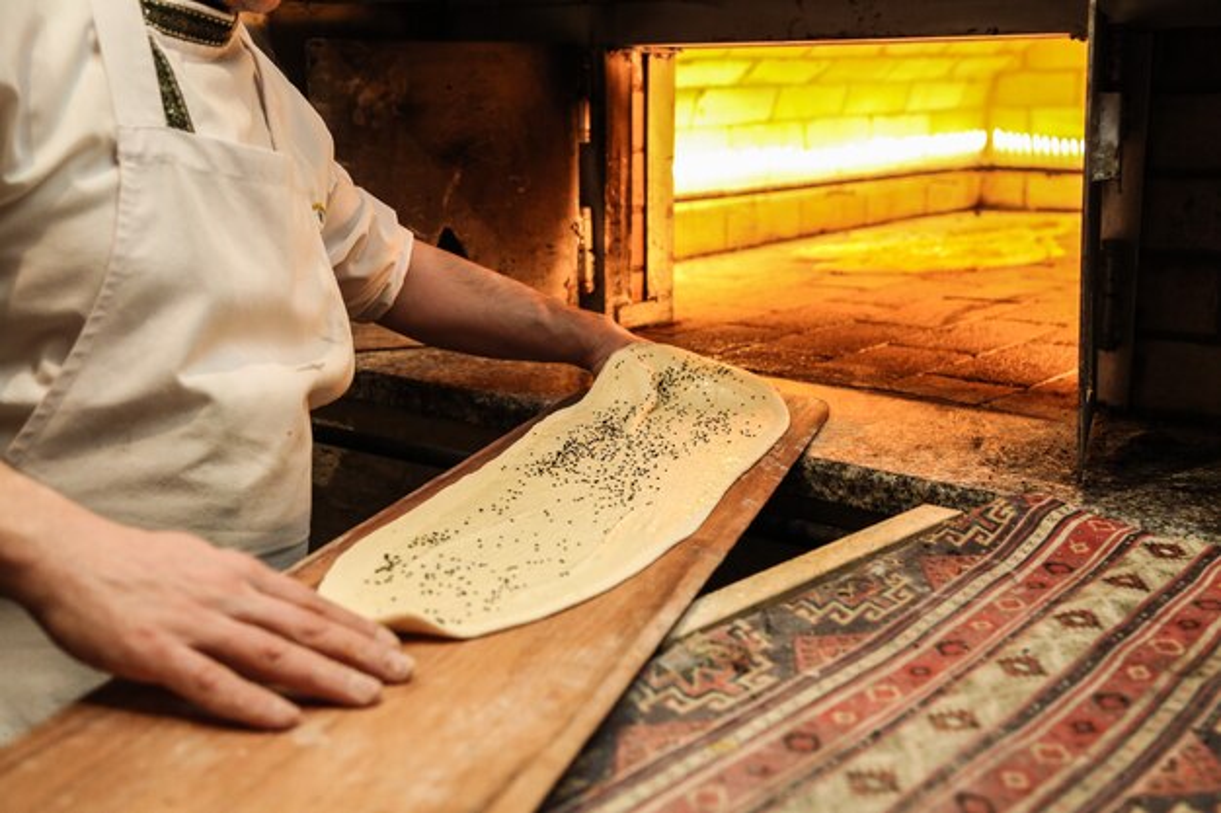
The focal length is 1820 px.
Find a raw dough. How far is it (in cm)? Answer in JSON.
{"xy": [566, 500], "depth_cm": 147.9}
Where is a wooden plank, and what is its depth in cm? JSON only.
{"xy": [808, 568], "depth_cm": 138.1}
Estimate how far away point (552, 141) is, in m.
2.120
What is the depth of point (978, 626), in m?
1.319
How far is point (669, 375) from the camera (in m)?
1.674
